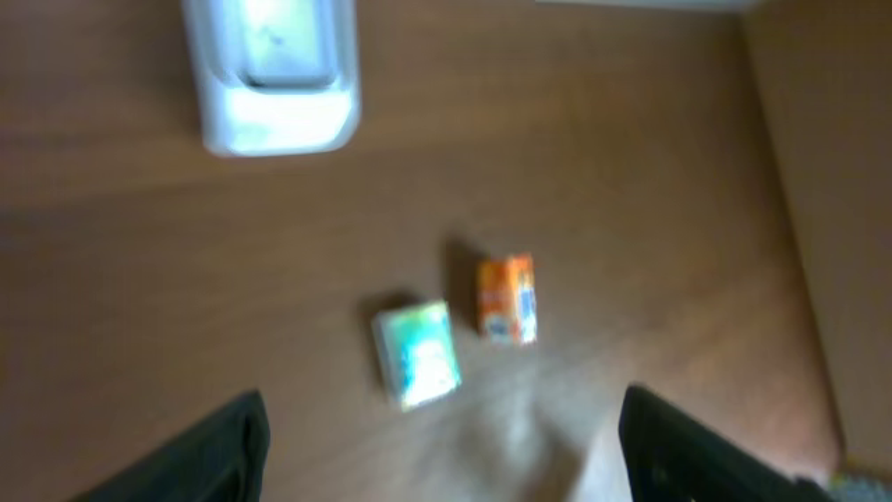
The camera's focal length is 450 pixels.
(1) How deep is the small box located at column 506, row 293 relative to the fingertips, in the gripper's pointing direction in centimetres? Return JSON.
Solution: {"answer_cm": 26.9}
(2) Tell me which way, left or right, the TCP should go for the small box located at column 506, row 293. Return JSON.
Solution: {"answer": "right"}
